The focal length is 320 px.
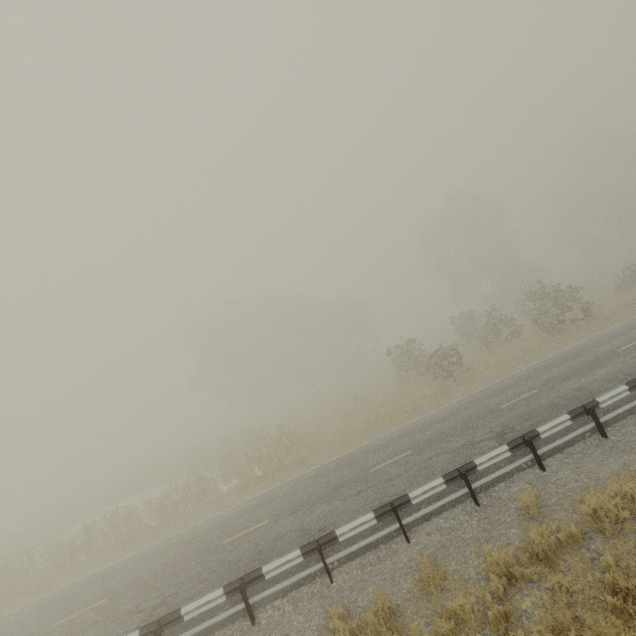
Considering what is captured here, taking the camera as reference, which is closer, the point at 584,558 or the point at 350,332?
the point at 584,558

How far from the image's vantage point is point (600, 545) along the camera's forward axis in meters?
5.73

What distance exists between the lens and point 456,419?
1346 centimetres

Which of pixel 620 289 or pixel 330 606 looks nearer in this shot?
pixel 330 606

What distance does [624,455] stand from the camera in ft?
25.2

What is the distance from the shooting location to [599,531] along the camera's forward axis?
6.00 m

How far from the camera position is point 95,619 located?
32.2 ft

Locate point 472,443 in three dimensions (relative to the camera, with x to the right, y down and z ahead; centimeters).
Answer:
(527, 429, 1085)

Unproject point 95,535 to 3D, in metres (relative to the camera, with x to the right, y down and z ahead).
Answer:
(-12.81, 12.53, 18.34)

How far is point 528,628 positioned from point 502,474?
4180 mm

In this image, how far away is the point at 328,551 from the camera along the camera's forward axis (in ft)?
27.9

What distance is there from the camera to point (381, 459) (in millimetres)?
12672

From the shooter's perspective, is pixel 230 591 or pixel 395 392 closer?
pixel 230 591

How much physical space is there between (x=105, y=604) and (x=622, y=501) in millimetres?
14652

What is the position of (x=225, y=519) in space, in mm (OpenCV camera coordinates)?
(-3942, 8538, 13492)

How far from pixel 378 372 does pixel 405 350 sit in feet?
50.9

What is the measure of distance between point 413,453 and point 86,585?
552 inches

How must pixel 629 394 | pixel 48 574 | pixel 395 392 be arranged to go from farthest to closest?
1. pixel 395 392
2. pixel 48 574
3. pixel 629 394

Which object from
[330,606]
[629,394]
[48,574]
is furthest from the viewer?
[48,574]
